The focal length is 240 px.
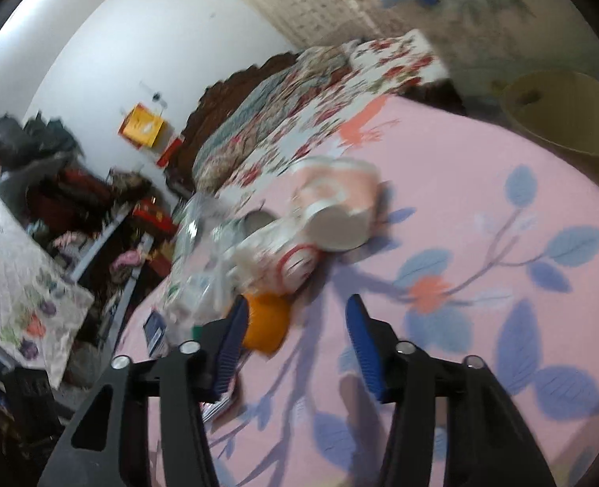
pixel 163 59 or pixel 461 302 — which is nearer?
pixel 461 302

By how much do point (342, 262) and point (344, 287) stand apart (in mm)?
26

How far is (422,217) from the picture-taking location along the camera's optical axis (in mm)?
174

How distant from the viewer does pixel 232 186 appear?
112.1 centimetres

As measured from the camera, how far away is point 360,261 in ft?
0.64

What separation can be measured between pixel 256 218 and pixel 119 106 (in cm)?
258.4

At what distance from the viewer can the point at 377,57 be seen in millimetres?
944

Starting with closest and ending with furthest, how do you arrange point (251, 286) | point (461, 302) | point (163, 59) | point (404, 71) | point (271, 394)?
point (461, 302) < point (271, 394) < point (251, 286) < point (404, 71) < point (163, 59)

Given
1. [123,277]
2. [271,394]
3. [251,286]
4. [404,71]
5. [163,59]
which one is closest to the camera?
[271,394]

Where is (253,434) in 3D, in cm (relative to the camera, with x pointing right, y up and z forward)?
(-3.6, -14.9, 14.5)

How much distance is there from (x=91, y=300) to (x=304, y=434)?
134.4cm

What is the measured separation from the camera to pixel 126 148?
1.86m

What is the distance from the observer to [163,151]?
201.1 centimetres

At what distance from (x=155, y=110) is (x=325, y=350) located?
2560mm

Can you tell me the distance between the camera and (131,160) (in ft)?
6.36

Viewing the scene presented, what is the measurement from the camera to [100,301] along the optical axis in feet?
3.79

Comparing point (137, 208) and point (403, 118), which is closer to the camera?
point (403, 118)

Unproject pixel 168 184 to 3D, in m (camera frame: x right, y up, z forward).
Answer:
(-1.295, 0.584, 2.114)

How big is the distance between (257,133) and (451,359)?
4.824 ft

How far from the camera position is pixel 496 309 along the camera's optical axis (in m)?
0.10

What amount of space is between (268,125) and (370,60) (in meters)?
0.72

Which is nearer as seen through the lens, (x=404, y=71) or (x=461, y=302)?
(x=461, y=302)

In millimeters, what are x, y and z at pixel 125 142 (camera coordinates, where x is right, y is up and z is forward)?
(-1743, 1019, 1831)
